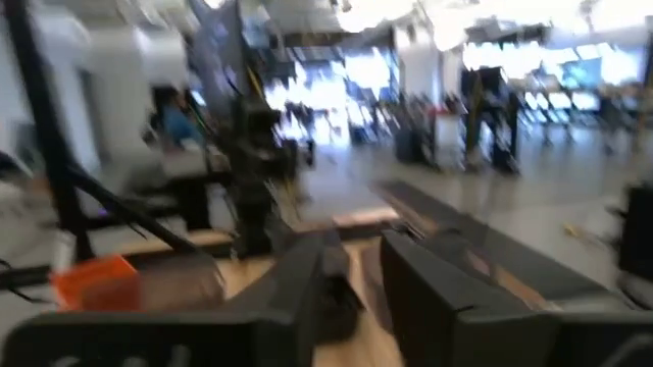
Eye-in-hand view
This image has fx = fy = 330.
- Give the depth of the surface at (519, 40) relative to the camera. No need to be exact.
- Roughly 4.60 m from the viewpoint.
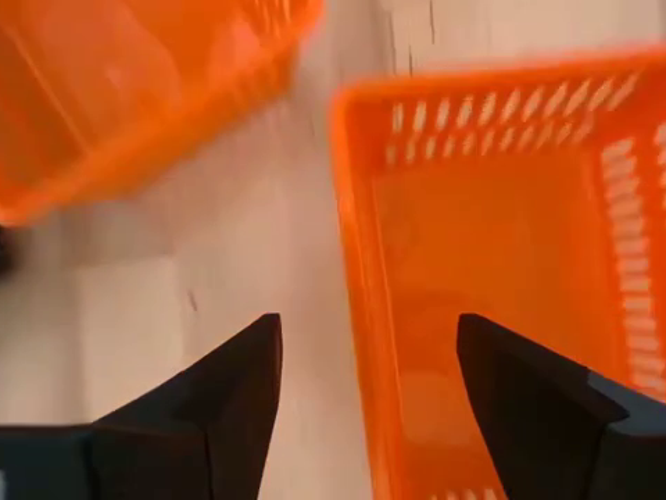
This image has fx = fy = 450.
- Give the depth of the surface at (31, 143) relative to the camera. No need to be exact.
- Roughly 0.16 m from the viewpoint.
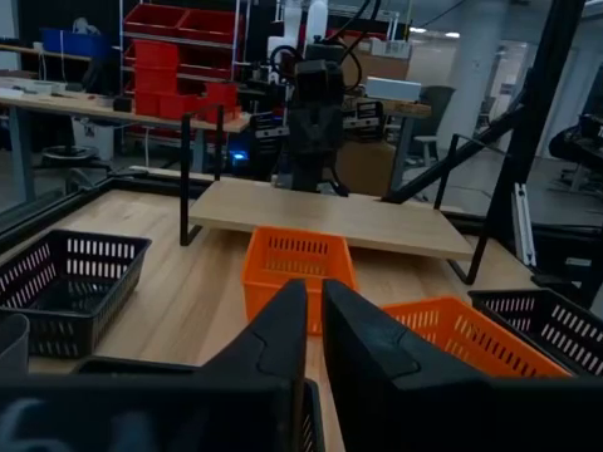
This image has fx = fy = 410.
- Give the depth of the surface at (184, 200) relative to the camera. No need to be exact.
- Roughly 0.55 m from the viewpoint.
